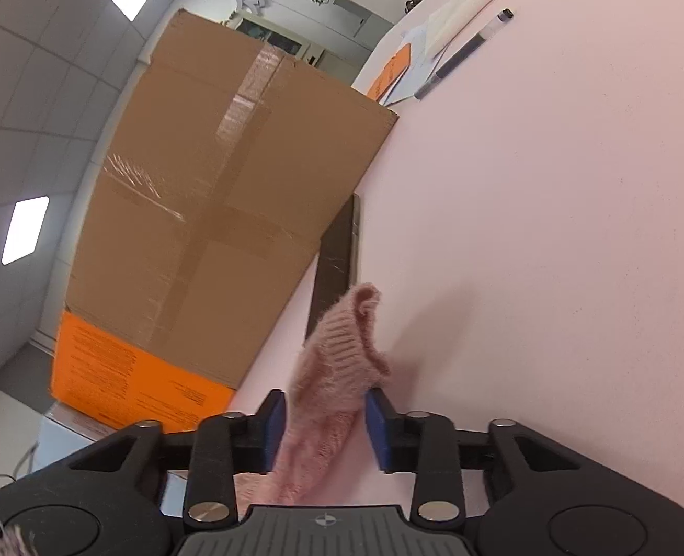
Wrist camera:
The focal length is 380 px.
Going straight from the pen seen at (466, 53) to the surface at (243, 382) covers 19 inches.
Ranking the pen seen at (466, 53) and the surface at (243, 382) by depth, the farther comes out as the surface at (243, 382).
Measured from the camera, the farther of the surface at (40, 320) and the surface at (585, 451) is the surface at (40, 320).
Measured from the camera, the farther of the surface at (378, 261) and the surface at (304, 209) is the surface at (304, 209).
